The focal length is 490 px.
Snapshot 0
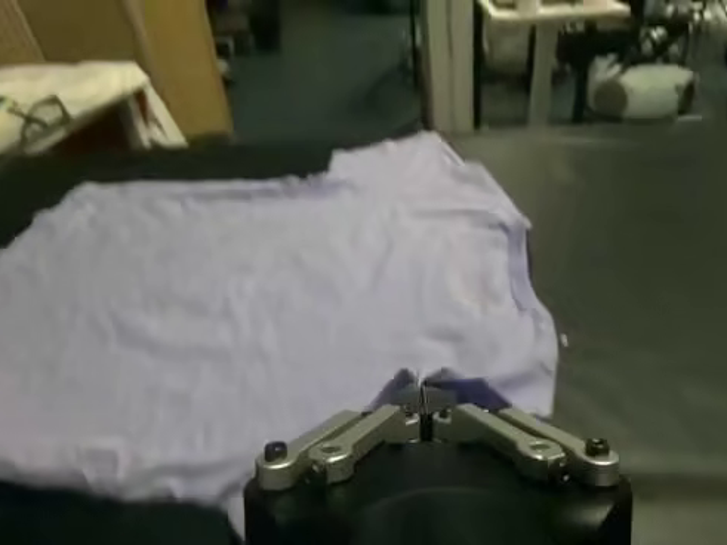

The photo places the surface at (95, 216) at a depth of 0.60 m.
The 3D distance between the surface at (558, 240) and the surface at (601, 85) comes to 2.56 m.
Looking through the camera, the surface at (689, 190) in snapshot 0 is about 0.50 m away.
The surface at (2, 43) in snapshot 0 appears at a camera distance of 2.12 m.
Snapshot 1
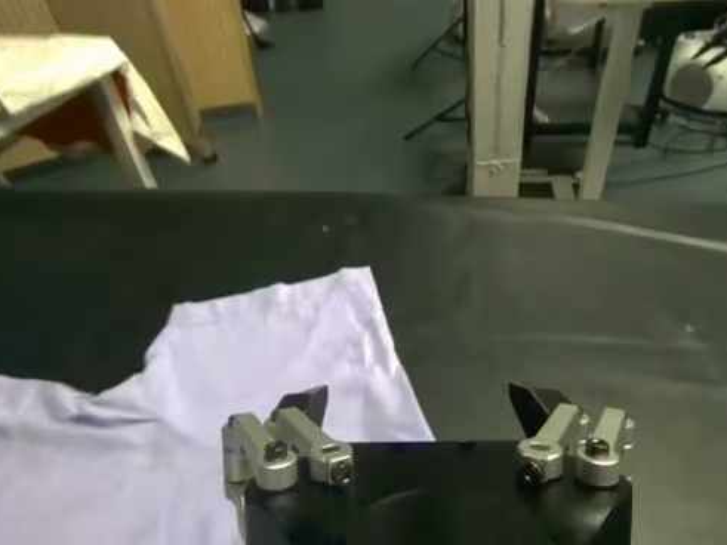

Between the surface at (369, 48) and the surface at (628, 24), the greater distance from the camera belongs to the surface at (369, 48).
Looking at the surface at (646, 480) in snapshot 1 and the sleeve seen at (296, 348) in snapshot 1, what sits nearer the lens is the surface at (646, 480) in snapshot 1.
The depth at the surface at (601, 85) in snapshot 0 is 2.55 m.
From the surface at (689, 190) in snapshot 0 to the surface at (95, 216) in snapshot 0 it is 0.67 m.
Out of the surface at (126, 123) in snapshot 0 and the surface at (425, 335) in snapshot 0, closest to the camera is the surface at (425, 335) in snapshot 0.
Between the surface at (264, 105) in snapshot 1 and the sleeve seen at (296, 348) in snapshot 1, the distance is 2.69 m.
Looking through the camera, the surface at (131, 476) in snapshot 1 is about 0.27 m away.
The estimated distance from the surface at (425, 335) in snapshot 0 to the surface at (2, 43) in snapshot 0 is 2.52 m.
